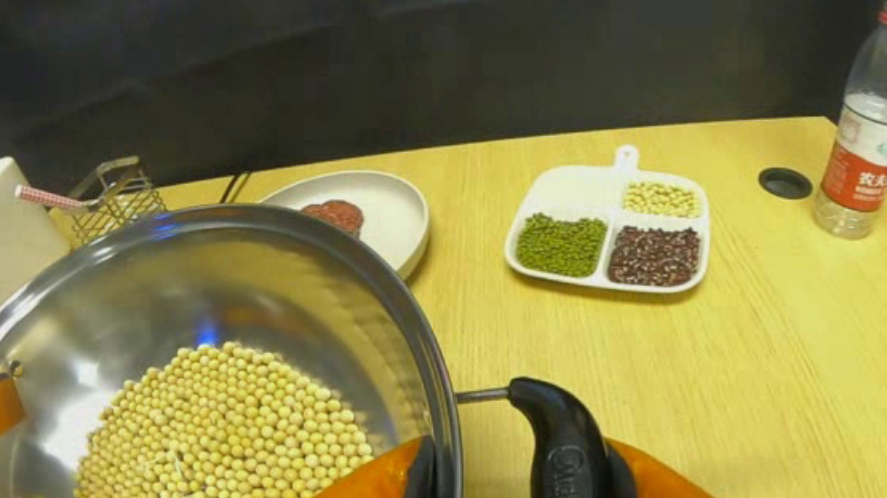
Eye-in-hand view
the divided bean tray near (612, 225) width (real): 16.6 cm
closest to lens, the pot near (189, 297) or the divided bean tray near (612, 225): the pot
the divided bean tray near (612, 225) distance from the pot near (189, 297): 31.7 cm
